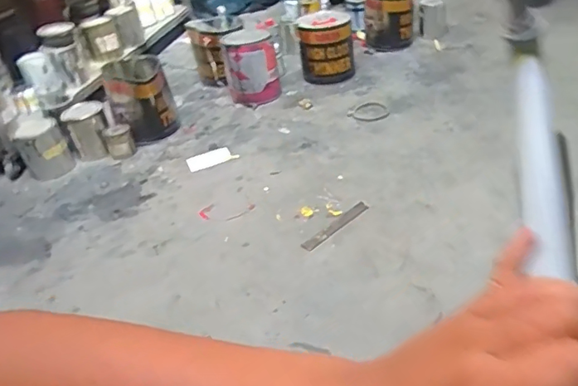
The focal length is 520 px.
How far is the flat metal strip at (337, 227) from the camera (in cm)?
110.4
